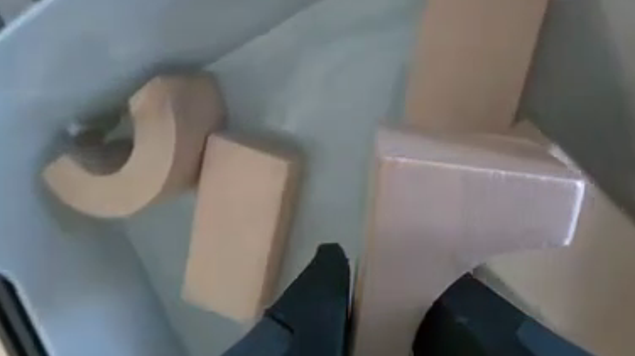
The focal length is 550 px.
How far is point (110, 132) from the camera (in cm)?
19.0
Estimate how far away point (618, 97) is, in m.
0.14
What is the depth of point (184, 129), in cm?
16.8
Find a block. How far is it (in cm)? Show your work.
Location: (247, 193)
Endpoints: (195, 219), (286, 240)
Apparent size = √((286 - 195)² + (240 - 219)²) = 93 px
Physical size ≈ 3.0 cm
Depth = focal length · physical size / apparent size = 550 · 3.0 / 93 = 17.7 cm
